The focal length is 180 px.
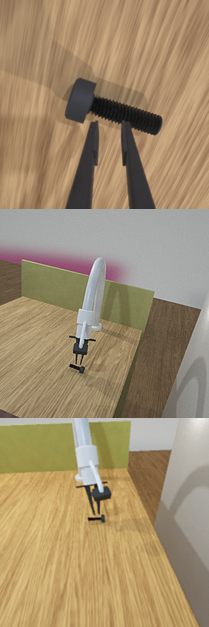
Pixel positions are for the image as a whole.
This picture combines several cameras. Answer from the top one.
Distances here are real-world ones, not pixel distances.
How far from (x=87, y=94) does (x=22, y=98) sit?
6.2cm

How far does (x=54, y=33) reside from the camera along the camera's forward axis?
0.411ft

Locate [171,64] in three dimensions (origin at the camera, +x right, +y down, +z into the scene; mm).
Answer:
(50, -30, 132)

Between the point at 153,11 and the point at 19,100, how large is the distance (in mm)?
119

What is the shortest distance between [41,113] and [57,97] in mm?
20

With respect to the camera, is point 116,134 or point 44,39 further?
point 116,134

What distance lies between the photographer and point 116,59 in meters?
0.13

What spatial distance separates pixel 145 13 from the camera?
121 mm

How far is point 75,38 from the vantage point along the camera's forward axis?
0.13 meters

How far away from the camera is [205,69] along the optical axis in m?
0.13

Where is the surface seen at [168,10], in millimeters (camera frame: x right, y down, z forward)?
(44, -65, 121)

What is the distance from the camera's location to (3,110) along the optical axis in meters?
0.14

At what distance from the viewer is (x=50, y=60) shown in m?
0.13

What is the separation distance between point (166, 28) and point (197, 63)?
0.116ft

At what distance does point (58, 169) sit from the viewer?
0.16m

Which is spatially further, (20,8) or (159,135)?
(159,135)
